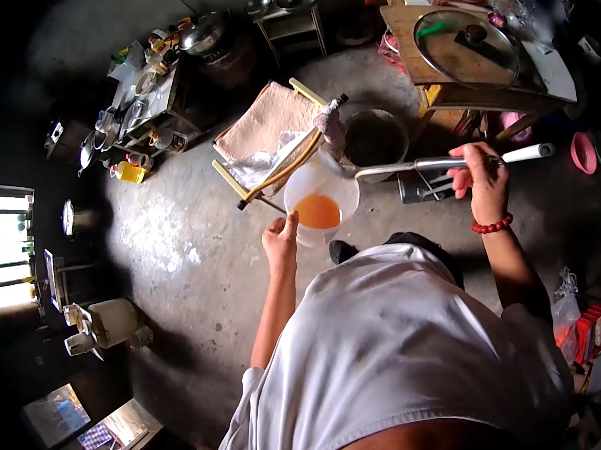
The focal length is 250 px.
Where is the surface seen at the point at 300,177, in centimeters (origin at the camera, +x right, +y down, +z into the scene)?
(-0.2, -10.2, 52.7)

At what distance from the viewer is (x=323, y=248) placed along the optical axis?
4.500 ft

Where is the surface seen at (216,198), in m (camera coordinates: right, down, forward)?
(-0.575, -0.178, 1.588)

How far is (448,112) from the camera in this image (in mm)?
1099

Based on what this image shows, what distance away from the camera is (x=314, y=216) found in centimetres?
70.9

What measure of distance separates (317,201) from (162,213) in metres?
1.623

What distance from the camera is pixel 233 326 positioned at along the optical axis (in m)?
1.604

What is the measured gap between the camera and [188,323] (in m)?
1.739

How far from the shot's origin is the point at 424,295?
0.235 metres

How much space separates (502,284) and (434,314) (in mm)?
192

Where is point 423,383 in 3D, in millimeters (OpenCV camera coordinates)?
(86, 121, 137)

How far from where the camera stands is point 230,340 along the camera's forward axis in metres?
1.647

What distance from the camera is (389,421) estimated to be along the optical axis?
117mm

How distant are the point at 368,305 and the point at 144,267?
224.7 centimetres

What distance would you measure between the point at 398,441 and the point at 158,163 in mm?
2134

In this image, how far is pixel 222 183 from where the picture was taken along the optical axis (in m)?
1.582
